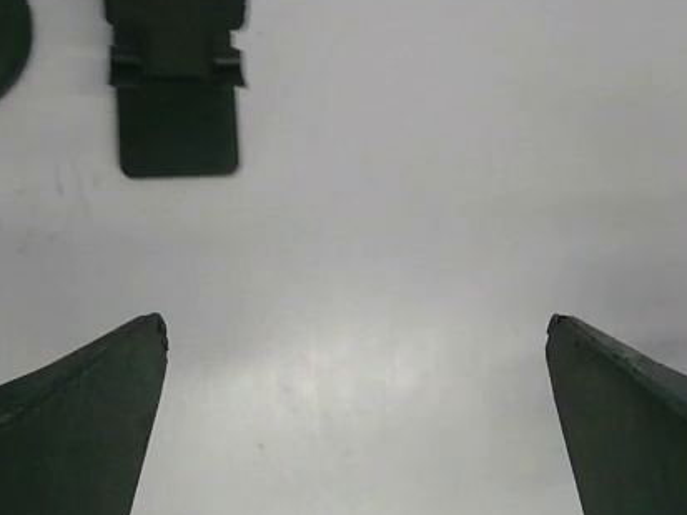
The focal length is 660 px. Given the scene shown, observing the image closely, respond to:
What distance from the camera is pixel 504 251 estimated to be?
44.2cm

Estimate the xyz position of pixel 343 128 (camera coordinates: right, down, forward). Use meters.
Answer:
(0.000, -0.083, 0.419)

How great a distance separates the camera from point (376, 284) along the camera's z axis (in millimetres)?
417

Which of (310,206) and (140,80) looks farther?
(310,206)

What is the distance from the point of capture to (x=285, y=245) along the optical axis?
1.326 ft

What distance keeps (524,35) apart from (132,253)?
1.005 ft

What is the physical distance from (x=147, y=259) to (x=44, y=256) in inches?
2.18

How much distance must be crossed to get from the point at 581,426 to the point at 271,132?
0.32 metres

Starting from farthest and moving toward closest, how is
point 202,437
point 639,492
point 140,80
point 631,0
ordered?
1. point 631,0
2. point 202,437
3. point 140,80
4. point 639,492

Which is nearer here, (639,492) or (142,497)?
(639,492)

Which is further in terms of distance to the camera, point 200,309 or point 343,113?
point 343,113

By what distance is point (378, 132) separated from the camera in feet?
1.40

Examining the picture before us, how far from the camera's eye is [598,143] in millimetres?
468

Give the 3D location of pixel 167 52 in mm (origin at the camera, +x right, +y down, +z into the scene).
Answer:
(-90, -105, 336)

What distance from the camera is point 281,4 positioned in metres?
0.42

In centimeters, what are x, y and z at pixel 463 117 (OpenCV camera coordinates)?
(8.2, -9.6, 44.2)

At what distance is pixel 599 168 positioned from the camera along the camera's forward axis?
1.532 feet

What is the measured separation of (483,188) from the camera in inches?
17.38

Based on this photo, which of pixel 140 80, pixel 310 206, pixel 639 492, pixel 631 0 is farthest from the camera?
pixel 631 0

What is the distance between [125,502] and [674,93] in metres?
0.50

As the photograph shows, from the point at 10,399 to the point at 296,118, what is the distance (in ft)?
1.10

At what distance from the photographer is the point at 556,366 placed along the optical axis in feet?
0.47

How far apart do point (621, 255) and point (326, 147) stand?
0.23 metres
